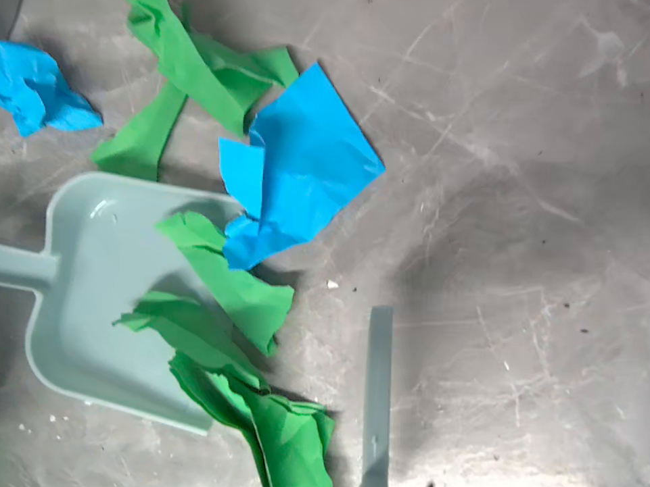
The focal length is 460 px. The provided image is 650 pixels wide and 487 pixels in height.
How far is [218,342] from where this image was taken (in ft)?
0.85

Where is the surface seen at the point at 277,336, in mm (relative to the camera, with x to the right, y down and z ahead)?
(-25, 50, 260)

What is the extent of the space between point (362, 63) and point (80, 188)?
6.96 inches

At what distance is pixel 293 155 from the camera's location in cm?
25.8

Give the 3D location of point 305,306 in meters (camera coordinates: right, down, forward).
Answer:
(-0.009, 0.034, 0.255)

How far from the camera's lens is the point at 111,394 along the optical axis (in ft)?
0.91

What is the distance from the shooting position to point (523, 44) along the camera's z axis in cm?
22.5

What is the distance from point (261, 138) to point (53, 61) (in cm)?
15.4

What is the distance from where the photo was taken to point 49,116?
0.29 metres

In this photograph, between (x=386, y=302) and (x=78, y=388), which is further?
(x=78, y=388)

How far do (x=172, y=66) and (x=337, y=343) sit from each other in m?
0.17

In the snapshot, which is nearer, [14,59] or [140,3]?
[140,3]

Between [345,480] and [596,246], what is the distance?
172 millimetres

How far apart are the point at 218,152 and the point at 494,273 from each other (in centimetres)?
17.1

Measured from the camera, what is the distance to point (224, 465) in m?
0.27

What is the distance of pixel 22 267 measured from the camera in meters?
0.28

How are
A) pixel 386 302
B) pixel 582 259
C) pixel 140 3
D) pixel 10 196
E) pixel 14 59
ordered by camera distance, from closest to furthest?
pixel 582 259 → pixel 386 302 → pixel 140 3 → pixel 14 59 → pixel 10 196

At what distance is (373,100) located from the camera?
250 mm

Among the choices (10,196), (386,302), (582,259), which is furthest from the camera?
(10,196)

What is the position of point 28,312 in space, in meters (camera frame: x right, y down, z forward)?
(-0.198, 0.045, 0.324)

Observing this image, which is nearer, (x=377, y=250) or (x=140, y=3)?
(x=377, y=250)

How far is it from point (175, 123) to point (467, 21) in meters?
0.18

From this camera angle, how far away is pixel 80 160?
316 mm
